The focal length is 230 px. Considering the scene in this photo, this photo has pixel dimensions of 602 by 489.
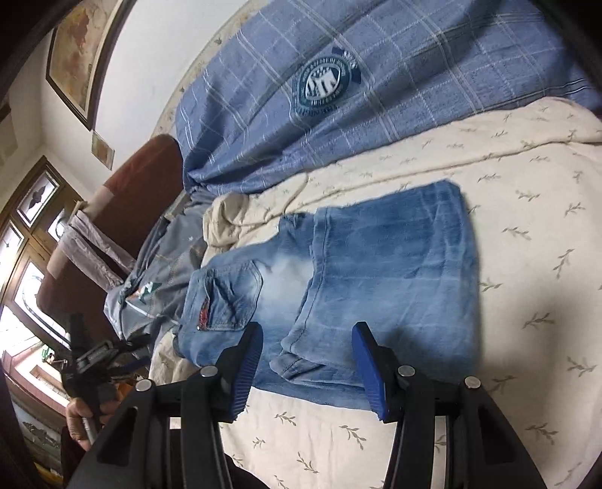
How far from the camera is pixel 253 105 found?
0.44 meters

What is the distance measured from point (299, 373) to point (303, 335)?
0.114 feet

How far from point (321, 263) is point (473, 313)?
148 millimetres

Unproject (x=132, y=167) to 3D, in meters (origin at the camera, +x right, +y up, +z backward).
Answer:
(-0.782, 0.443, -0.760)

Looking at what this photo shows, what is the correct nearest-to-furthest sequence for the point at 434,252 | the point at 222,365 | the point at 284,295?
the point at 222,365 → the point at 434,252 → the point at 284,295

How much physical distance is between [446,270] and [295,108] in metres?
0.39

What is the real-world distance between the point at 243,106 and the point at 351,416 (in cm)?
61.1

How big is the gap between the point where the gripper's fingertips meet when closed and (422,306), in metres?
0.08

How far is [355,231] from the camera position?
0.706 feet

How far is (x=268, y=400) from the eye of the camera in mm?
207

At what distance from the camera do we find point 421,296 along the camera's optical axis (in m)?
0.14

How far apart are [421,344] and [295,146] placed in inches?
16.89

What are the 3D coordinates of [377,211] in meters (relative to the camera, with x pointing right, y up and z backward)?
(0.068, 0.050, -0.208)

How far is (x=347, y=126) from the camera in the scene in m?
0.35

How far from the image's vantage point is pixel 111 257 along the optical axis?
656 mm

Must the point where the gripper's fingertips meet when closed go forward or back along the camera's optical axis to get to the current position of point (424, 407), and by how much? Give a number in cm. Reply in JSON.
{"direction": "back", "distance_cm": 7.0}

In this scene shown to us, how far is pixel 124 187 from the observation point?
73.2 cm

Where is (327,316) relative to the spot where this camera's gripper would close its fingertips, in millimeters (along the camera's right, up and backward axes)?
(17, -7, -63)

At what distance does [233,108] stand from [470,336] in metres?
0.63

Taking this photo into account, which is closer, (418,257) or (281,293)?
(418,257)

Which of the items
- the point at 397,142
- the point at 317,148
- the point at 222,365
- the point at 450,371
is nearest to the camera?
the point at 222,365

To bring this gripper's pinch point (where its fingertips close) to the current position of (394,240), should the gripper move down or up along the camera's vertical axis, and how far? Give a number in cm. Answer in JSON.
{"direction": "up", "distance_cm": 5.8}

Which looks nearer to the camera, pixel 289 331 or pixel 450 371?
pixel 450 371

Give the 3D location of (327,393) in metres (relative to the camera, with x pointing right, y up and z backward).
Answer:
(0.017, -0.102, -0.163)

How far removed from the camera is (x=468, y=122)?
0.741 ft

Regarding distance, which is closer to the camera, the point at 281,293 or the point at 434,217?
the point at 434,217

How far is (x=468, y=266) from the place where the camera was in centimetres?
13.7
